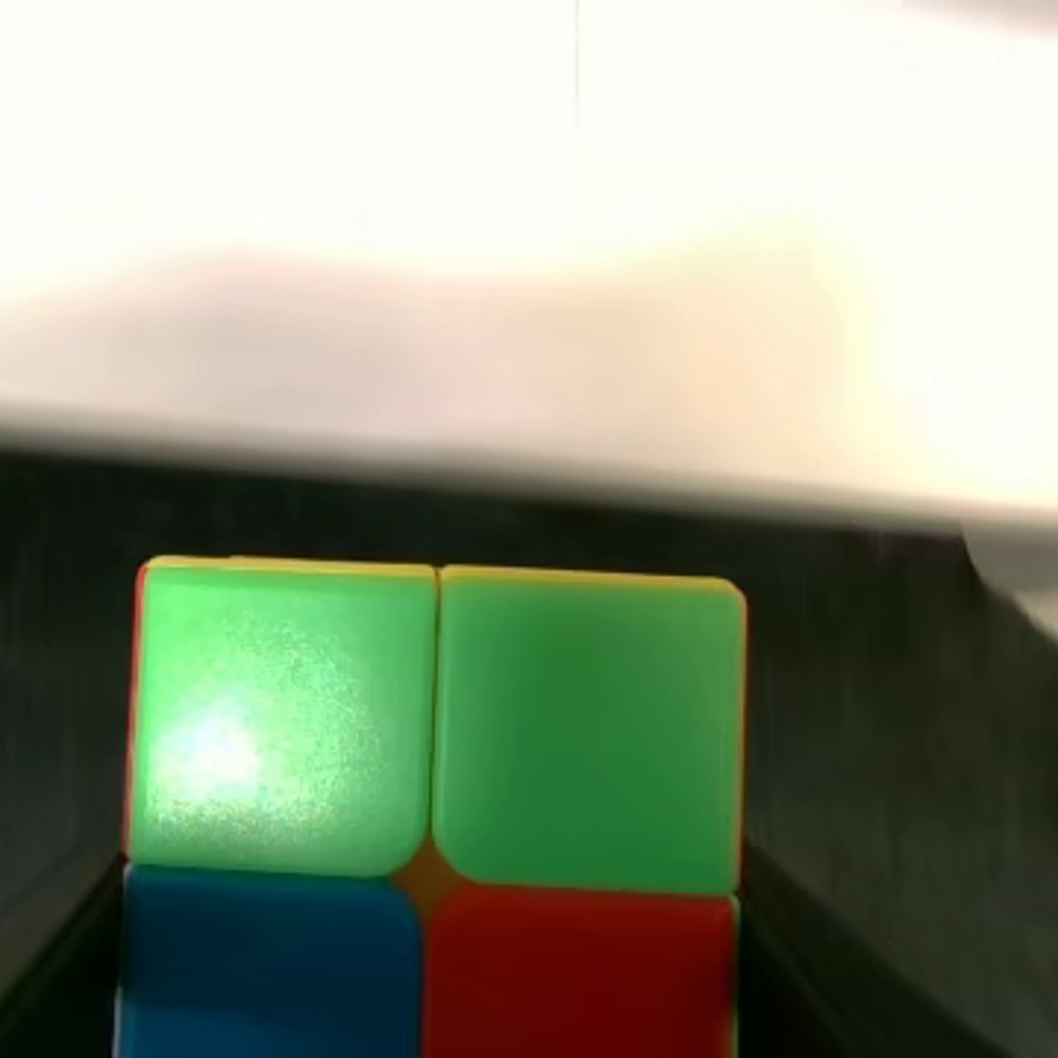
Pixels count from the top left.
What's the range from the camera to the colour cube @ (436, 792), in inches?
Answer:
The colour cube @ (436, 792) sits about 3.3 inches away.
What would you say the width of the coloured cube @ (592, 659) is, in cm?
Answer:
About 2.7 centimeters, judging by the image.
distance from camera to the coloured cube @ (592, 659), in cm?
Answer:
I'd say 8.5 centimeters.
